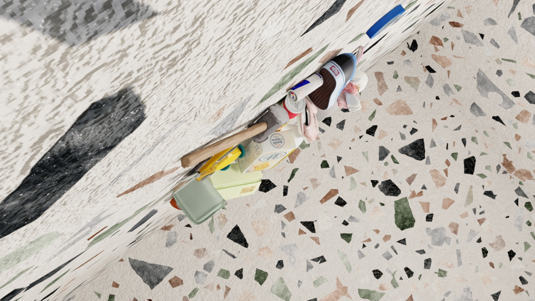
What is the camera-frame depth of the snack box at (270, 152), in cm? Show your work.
Edge pixels: (238, 163), (302, 138)
Physical span parallel to the image plane ~ 19.7 cm
Apparent span = sqrt((302 - 238)**2 + (163 - 138)**2) = 69 px
Focal length ~ 380 px
Depth = focal length * physical span / apparent span = 380 * 19.7 / 69 = 108.5 cm
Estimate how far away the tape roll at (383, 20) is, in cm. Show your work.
Edge pixels: (367, 36), (403, 8)
Physical span parallel to the image plane ~ 10.4 cm
Apparent span = sqrt((403 - 367)**2 + (36 - 8)**2) = 46 px
Depth = focal length * physical span / apparent span = 380 * 10.4 / 46 = 85.9 cm
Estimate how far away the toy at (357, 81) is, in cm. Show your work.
Edge pixels: (362, 46), (347, 109)
Physical span parallel to the image plane ~ 17.8 cm
Apparent span = sqrt((362 - 347)**2 + (109 - 46)**2) = 65 px
Depth = focal length * physical span / apparent span = 380 * 17.8 / 65 = 104.1 cm
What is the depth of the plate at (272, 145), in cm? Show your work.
Edge pixels: (248, 154), (300, 135)
Physical span parallel to the image plane ~ 17.8 cm
Apparent span = sqrt((300 - 248)**2 + (154 - 135)**2) = 55 px
Depth = focal length * physical span / apparent span = 380 * 17.8 / 55 = 123.0 cm
